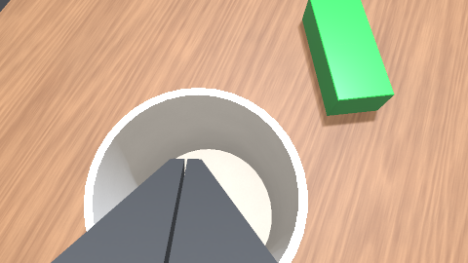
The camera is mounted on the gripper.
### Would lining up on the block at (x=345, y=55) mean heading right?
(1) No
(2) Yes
2

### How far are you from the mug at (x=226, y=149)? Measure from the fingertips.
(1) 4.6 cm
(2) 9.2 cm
2

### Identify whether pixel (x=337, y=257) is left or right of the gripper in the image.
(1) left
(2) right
2

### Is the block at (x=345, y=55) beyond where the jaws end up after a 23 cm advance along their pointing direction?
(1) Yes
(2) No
2

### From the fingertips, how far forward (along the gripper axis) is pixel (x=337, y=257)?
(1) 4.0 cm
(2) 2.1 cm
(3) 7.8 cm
1

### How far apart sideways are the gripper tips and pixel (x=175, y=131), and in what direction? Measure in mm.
10 mm left

